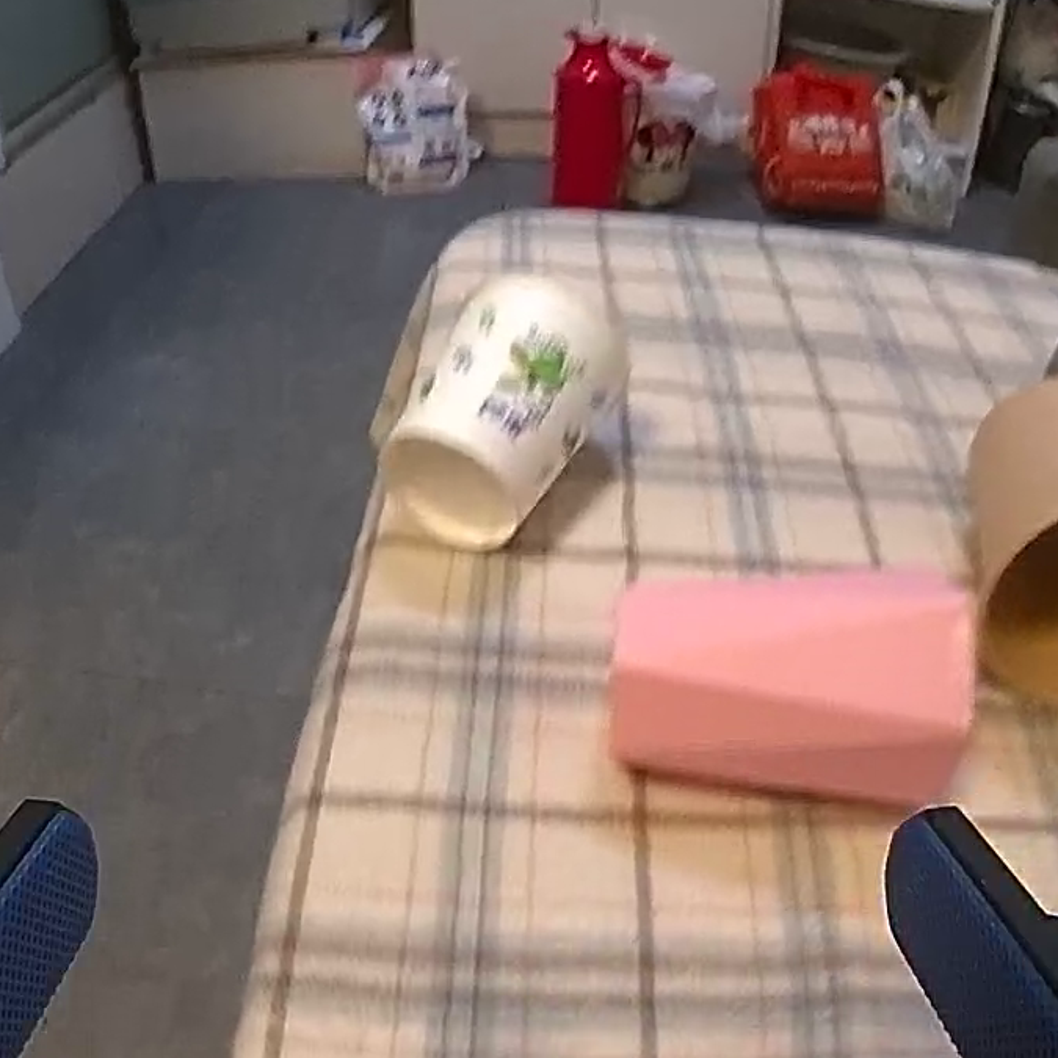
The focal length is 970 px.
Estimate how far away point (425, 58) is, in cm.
168.5
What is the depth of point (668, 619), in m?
0.256
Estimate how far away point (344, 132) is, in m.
1.767
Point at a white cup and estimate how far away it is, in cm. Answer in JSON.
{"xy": [527, 375], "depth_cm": 32.4}
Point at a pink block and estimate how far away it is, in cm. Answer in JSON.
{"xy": [806, 685], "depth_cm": 23.7}
